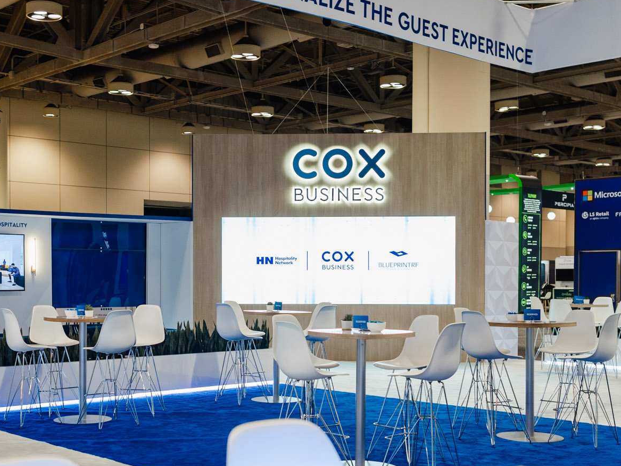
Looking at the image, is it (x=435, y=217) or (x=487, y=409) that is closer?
(x=487, y=409)

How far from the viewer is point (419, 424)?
6.94 metres

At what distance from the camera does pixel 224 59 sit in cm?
1371

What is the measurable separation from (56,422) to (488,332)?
3.59 meters

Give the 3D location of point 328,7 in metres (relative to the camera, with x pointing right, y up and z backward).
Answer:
(0.12, 1.62, -6.44)

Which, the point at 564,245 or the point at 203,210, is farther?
the point at 564,245

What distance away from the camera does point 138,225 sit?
13.6 m

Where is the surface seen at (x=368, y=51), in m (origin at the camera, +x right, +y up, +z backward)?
(0.91, 2.89, -14.31)

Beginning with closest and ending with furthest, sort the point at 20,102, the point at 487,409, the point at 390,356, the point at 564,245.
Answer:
the point at 487,409
the point at 390,356
the point at 20,102
the point at 564,245

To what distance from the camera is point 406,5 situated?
7.01m

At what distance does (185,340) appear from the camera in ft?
30.1

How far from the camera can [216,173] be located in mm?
12132

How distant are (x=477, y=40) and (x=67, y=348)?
4819mm

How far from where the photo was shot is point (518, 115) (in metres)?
19.8

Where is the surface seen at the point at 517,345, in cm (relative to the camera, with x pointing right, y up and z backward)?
(292, -161, -1251)

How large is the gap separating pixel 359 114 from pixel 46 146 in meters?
6.79

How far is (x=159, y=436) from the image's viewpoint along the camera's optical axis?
6542 mm

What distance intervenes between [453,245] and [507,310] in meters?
1.23

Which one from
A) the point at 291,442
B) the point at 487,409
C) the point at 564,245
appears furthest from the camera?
the point at 564,245

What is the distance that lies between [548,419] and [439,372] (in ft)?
8.49

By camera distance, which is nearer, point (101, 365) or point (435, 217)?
point (101, 365)

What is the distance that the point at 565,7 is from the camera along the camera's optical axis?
26.1 ft

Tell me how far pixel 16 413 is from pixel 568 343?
15.7 feet
